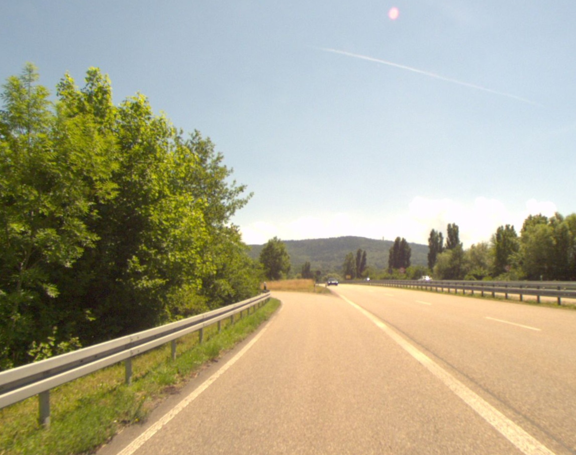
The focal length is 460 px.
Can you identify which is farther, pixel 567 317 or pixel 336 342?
pixel 567 317

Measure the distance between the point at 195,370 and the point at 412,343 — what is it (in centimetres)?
526

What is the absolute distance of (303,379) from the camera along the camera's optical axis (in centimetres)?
732

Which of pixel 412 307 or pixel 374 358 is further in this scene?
pixel 412 307

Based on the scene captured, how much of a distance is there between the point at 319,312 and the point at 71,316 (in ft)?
39.7

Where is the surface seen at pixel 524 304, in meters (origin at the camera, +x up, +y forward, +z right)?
(-3.83, 21.48, 11.90)

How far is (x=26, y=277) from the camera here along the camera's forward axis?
7875 mm

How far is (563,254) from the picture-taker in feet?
177

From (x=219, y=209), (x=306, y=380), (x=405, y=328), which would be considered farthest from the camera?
(x=219, y=209)

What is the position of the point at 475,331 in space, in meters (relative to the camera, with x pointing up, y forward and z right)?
(-2.93, 12.25, 5.36)

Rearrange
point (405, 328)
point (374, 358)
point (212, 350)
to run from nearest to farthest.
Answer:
point (374, 358)
point (212, 350)
point (405, 328)

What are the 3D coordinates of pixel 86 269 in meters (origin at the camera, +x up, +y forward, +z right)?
(-0.93, 9.97, -4.12)

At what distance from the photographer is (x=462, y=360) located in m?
8.16

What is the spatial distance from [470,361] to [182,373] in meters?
5.11

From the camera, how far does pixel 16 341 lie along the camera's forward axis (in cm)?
840

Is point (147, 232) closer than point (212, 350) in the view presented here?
No

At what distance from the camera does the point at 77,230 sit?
909 centimetres

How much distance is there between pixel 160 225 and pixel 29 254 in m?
3.37

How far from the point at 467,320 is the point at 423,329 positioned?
9.63 feet

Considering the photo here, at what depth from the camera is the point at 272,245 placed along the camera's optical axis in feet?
262

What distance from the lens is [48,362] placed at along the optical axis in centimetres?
803

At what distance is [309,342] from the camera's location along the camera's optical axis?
11252 mm

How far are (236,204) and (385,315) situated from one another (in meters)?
8.29
